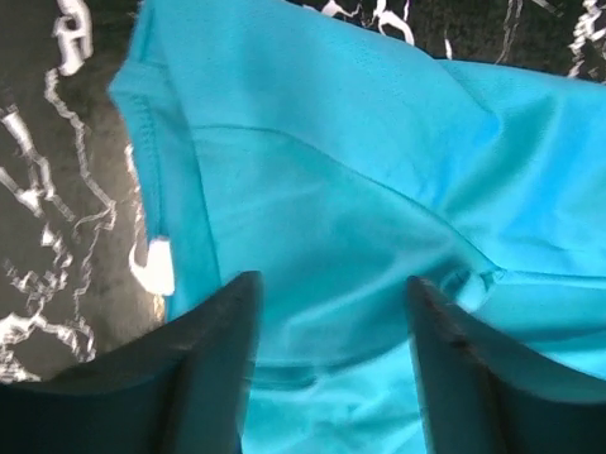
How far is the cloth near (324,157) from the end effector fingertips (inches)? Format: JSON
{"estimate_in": 3.4}

